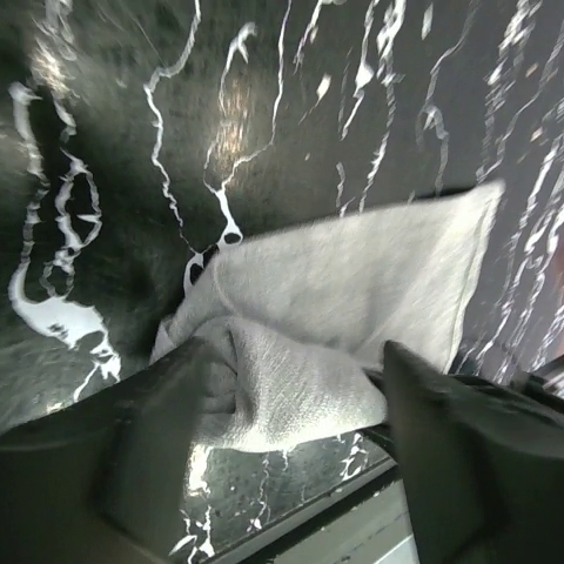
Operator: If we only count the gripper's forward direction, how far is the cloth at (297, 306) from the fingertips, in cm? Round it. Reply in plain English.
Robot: Ignoring sideways offset, the cloth at (297, 306) is ahead of the fingertips along the tool axis by 5 cm.
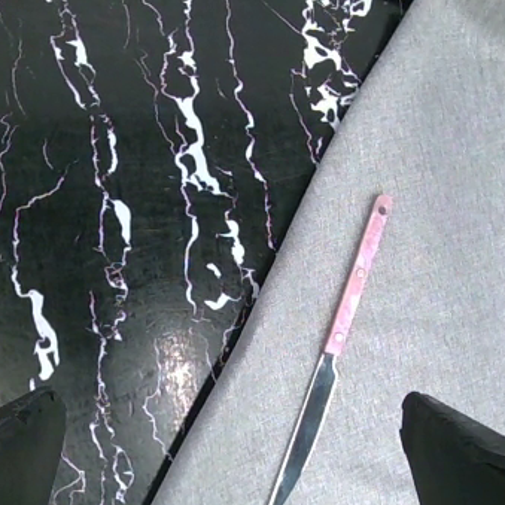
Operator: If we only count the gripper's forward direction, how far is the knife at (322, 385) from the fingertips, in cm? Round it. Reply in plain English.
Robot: Ignoring sideways offset, the knife at (322, 385) is ahead of the fingertips along the tool axis by 14 cm.
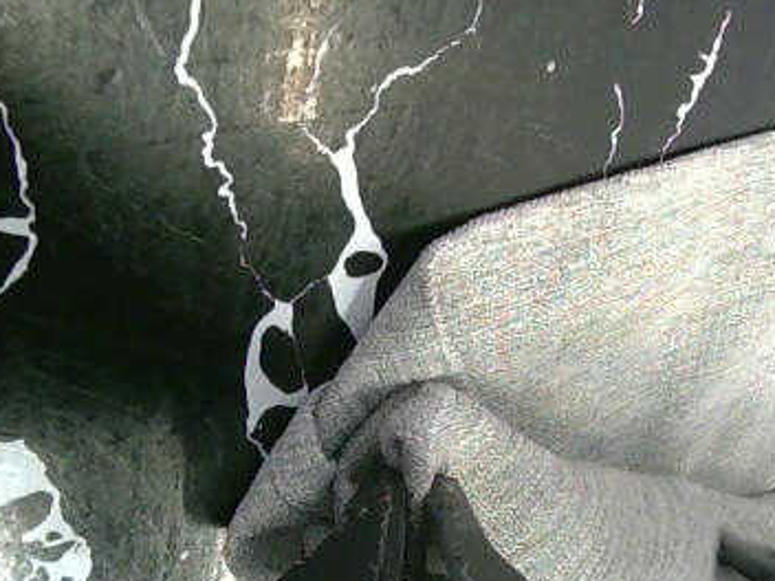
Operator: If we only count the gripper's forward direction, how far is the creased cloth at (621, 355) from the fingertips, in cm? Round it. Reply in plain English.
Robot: Ignoring sideways offset, the creased cloth at (621, 355) is ahead of the fingertips along the tool axis by 5 cm.
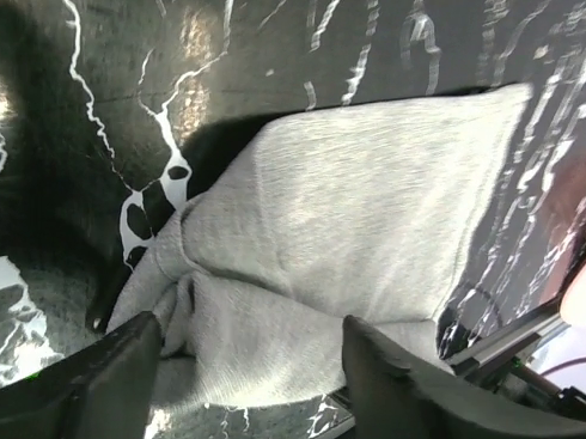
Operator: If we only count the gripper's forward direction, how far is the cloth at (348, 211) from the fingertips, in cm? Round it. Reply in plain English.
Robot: Ignoring sideways offset, the cloth at (348, 211) is ahead of the fingertips along the tool axis by 7 cm.
